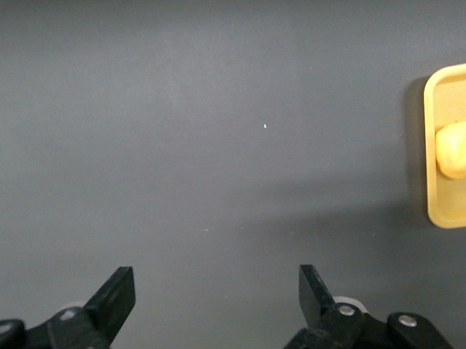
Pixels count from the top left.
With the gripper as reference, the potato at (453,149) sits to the right.
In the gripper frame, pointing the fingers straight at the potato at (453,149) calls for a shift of 34 centimeters right and 8 centimeters up.
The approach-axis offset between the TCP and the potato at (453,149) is 27 centimeters.
